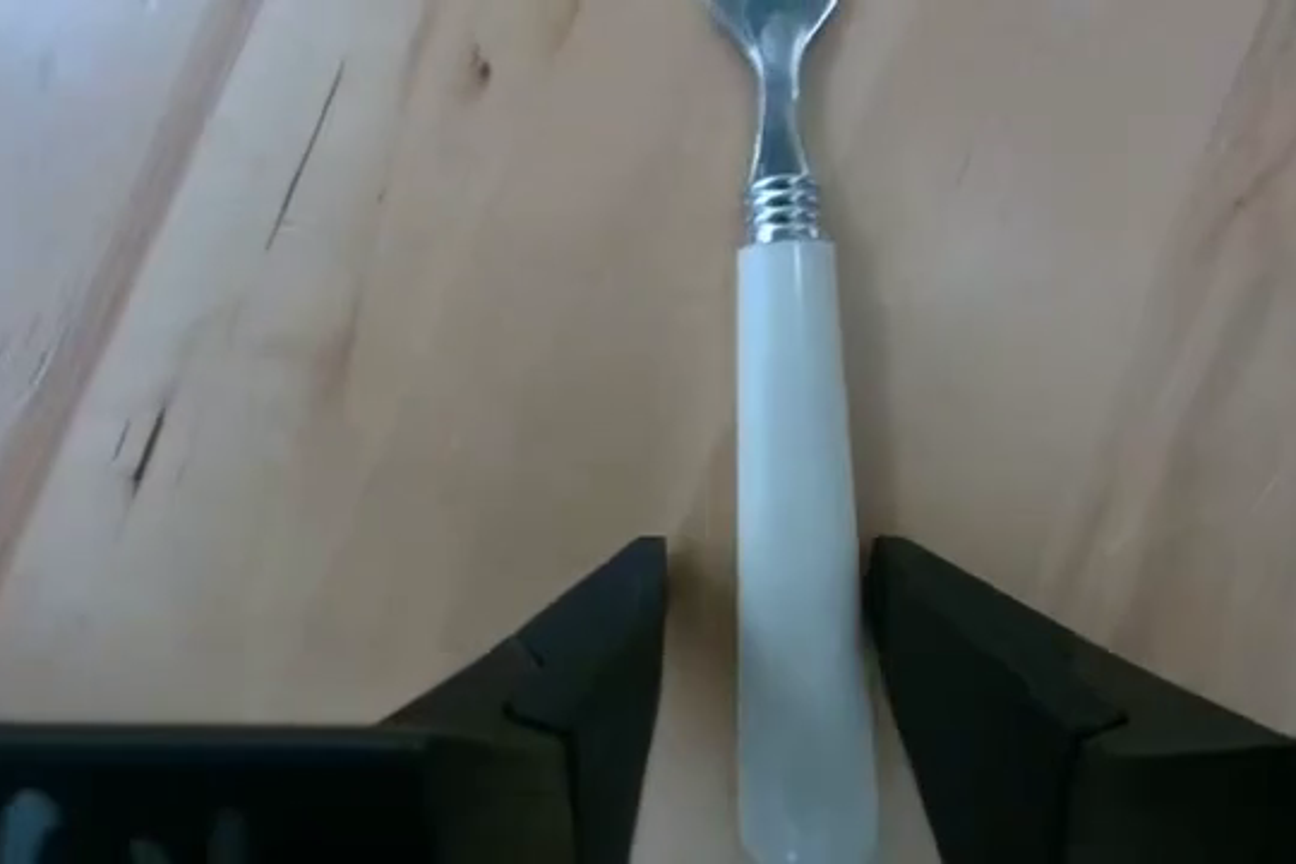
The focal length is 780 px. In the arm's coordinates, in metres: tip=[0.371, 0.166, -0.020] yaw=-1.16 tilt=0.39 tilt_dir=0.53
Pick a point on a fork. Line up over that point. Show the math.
Fork: at (805, 699)
Where the gripper would land: (782, 574)
Gap right in the picture ~ 0.002 m
Gap up in the picture ~ -0.012 m
Picture right, in the arm's axes = (cos(yaw), sin(yaw)) = (cos(-1.16), sin(-1.16)) = (0.399, -0.917)
Picture up, in the arm's axes = (-sin(yaw), cos(yaw)) = (0.917, 0.399)
Move = gap right * picture right + gap up * picture up = 0.002 * (0.399, -0.917) + (-0.012) * (0.917, 0.399) = (-0.010, -0.007) m
New position = tip + move = (0.371, 0.166) + (-0.010, -0.007) = (0.361, 0.159) m
Length of the move = sqrt((-0.010)**2 + (-0.007)**2) = 0.012 m
Lined up before the move (within 0.02 m)? 0.012 < 0.02, so yes
